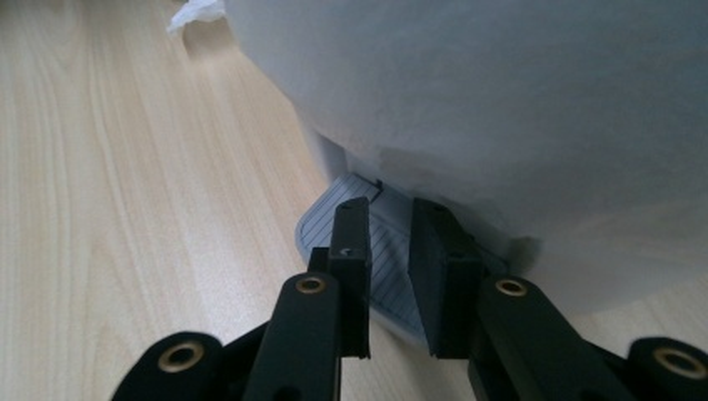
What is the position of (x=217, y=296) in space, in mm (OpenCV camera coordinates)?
(-56, 40, 150)

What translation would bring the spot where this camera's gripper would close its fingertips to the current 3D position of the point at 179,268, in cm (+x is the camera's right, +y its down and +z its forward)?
(-8.5, 2.3, 4.5)

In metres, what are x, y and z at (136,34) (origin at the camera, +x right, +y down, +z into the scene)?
(-0.150, -0.114, 0.248)

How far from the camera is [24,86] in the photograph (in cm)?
22.8

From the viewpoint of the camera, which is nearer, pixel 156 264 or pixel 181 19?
pixel 156 264

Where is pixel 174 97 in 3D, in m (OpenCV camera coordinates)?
(-0.105, -0.060, 0.213)

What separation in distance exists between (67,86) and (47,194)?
84mm

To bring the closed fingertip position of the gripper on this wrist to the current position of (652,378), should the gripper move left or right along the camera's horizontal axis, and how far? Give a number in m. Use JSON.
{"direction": "right", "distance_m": 0.032}

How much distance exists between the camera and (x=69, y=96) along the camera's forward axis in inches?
8.66

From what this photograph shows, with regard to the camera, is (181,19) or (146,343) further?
(181,19)

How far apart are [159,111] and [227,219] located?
90mm

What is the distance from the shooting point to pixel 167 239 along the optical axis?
0.541 ft

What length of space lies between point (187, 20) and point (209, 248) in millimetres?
159

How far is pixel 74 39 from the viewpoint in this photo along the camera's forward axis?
250 mm

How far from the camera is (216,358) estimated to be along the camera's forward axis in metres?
0.054

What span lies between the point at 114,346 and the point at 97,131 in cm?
12.5

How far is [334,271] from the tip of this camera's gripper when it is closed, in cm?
4.4

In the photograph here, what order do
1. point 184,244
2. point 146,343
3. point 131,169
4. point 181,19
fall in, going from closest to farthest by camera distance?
1. point 146,343
2. point 184,244
3. point 131,169
4. point 181,19

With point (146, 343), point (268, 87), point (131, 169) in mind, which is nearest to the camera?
point (146, 343)

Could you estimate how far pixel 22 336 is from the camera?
0.481ft

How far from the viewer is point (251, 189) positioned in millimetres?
176

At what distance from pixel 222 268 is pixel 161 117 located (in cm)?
10.5

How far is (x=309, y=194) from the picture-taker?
17.2cm

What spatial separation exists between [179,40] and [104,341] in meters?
0.191

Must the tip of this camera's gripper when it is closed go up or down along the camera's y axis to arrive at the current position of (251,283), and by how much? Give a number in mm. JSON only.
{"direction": "down", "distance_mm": 28}

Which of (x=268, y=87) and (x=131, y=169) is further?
(x=268, y=87)

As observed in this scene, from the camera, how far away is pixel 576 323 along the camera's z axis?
135mm
